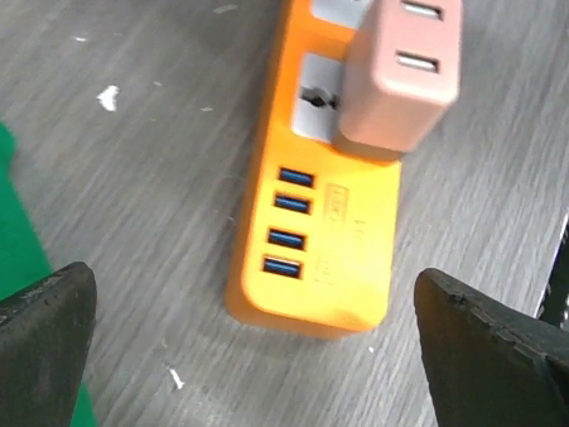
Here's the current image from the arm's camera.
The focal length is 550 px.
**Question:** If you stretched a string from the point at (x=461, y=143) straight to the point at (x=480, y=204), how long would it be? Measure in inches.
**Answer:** 1.1 inches.

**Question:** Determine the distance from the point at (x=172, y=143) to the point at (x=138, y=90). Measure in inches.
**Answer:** 1.0 inches.

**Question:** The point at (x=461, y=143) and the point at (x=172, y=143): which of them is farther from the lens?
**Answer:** The point at (x=461, y=143).

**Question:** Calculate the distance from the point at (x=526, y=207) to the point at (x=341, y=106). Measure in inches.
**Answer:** 4.4 inches.

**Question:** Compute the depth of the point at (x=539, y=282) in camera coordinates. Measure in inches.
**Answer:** 9.1 inches.

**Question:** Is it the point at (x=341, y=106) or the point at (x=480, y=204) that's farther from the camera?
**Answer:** The point at (x=480, y=204).

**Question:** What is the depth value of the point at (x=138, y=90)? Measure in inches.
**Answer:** 8.2 inches.

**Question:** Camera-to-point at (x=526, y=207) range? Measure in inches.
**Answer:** 9.4 inches.

